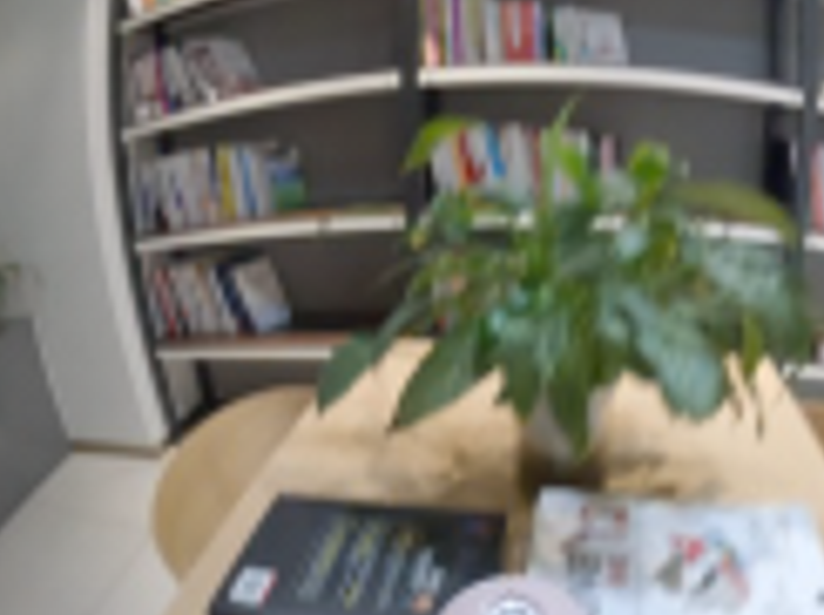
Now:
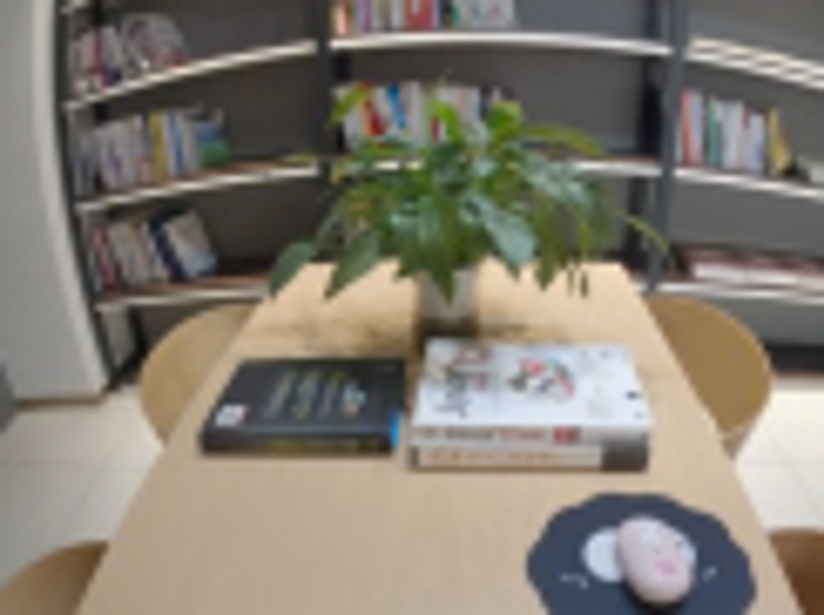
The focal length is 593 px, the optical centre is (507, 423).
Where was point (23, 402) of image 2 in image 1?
[77, 444]
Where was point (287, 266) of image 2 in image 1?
[344, 373]
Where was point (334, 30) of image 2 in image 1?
[422, 60]
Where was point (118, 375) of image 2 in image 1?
[179, 427]
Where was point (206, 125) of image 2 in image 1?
[279, 162]
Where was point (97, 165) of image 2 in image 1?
[159, 200]
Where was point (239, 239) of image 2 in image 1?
[317, 292]
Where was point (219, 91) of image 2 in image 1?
[293, 125]
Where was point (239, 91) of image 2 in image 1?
[318, 127]
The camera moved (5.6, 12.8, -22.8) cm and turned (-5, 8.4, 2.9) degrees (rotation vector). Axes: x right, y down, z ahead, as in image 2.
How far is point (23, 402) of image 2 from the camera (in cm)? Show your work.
Same point in image 1: (77, 444)
Lens distortion: too large to triangulate
Depth by eye ≈ 209.9 cm
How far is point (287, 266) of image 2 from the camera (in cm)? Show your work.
Same point in image 1: (344, 373)
Lens distortion: too large to triangulate
Depth by eye ≈ 74.1 cm
